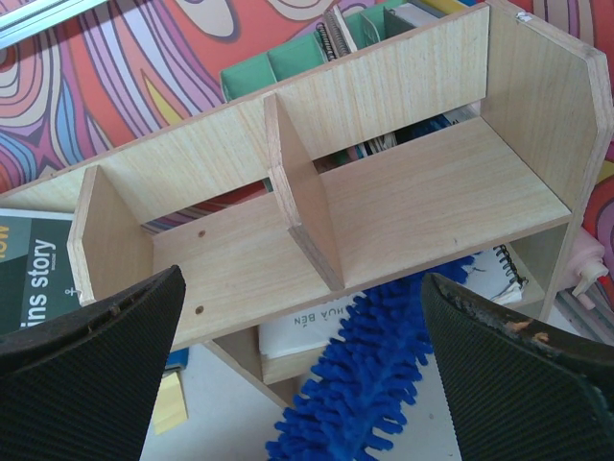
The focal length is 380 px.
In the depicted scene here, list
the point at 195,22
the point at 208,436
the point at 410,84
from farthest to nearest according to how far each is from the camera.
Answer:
the point at 195,22 > the point at 208,436 > the point at 410,84

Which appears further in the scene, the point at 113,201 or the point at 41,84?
the point at 41,84

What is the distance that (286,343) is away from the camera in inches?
16.68

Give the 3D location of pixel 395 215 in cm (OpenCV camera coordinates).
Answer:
(8.0, -1.7, 34.0)

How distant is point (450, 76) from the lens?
33.7 centimetres

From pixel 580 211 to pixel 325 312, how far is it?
0.256m

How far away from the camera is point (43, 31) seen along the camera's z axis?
484 millimetres

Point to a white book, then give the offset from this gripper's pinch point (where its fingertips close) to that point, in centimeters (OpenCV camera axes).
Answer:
(307,327), offset (0.3, 8.6, 27.5)

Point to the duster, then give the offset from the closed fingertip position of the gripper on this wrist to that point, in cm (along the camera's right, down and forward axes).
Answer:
(384,376), offset (6.1, 9.0, 13.8)

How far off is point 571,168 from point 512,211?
0.050m

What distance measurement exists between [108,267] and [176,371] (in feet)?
1.144

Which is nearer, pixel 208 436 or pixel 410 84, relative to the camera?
pixel 410 84

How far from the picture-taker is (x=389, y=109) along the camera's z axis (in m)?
0.351

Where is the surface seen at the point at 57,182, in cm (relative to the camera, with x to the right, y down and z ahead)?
(-22.9, -4.8, 34.7)

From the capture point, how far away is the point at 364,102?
340mm

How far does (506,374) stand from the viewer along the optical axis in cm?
8.7

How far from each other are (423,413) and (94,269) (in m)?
0.400

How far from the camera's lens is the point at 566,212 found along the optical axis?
28.9 centimetres

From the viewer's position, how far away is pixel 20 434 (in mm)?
69
